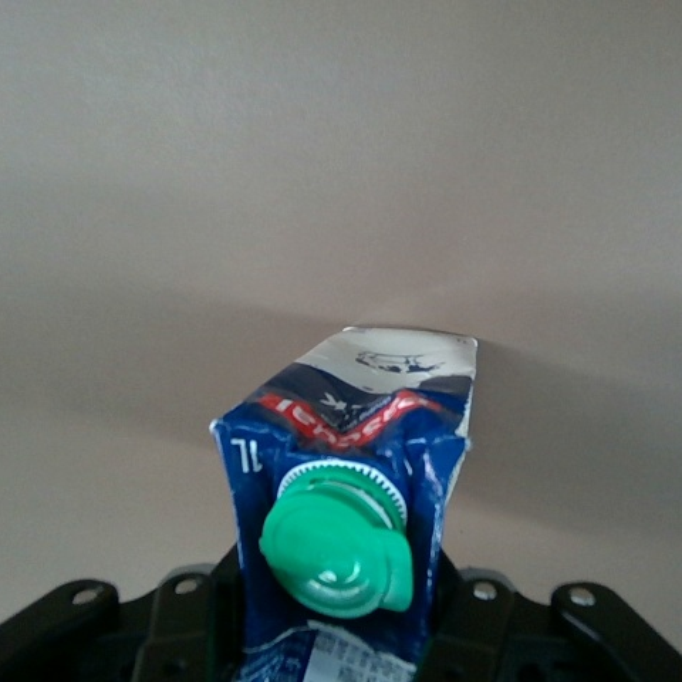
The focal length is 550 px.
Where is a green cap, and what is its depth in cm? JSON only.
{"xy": [336, 547], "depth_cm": 10.3}
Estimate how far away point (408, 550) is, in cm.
10.4
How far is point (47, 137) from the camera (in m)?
0.304
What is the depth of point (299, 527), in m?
0.105
